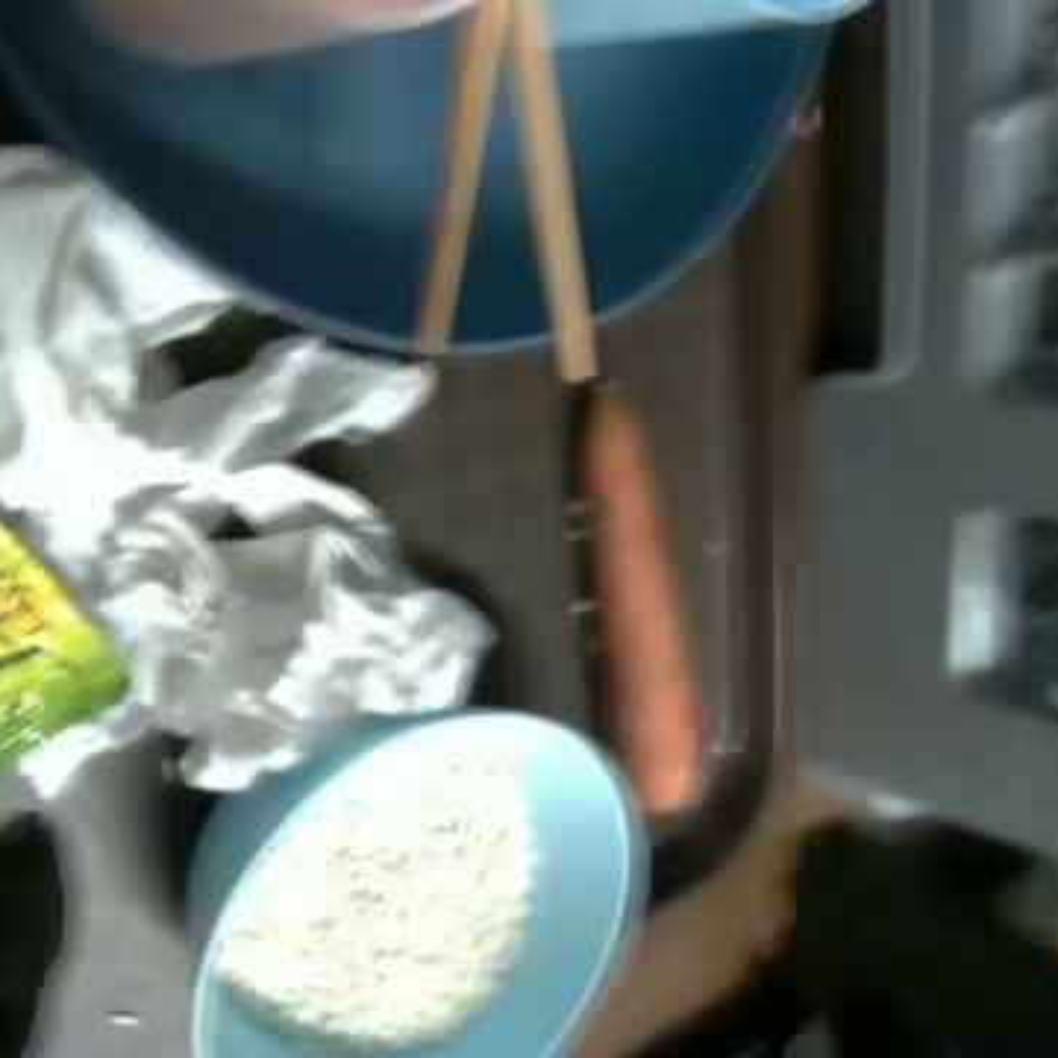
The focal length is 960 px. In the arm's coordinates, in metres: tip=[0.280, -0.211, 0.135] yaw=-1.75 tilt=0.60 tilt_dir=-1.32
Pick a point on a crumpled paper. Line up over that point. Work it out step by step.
Crumpled paper: at (216, 559)
Going straight down, the gripper lands at: (111, 579)
Offset right in the picture ≈ 0.021 m
Offset up in the picture ≈ 0.004 m
Picture right, in the arm's axes = (cos(yaw), sin(yaw)) = (cos(-1.75), sin(-1.75)) = (-0.178, -0.984)
Picture up, in the arm's axes = (-sin(yaw), cos(yaw)) = (0.984, -0.178)
Move = offset right × picture right + offset up × picture up = 0.021 × (-0.178, -0.984) + 0.004 × (0.984, -0.178) = (0.000, -0.021) m
Target = tip + move = (0.280, -0.211) + (0.000, -0.021) = (0.280, -0.232) m
Length of the move = √(0.000² + (-0.021)²) = 0.021 m
Lined up already (within 0.02 m)? 0.021 ≥ 0.02, so no
